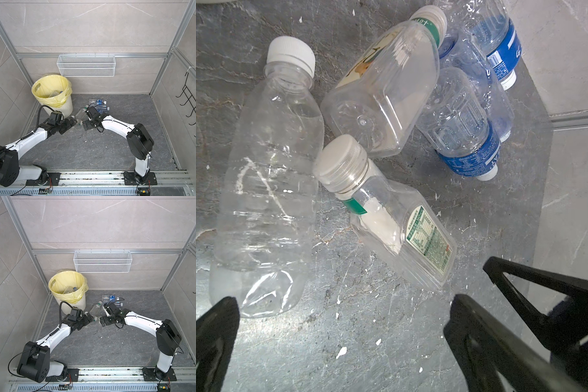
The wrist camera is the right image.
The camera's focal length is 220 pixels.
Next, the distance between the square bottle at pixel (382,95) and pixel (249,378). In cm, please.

22.0 cm

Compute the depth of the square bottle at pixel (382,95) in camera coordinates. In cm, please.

15.2 cm

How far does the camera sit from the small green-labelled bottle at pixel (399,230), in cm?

18.0 cm

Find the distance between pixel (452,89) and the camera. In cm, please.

22.0 cm

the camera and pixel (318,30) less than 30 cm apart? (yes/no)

yes

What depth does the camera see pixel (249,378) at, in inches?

6.0 in

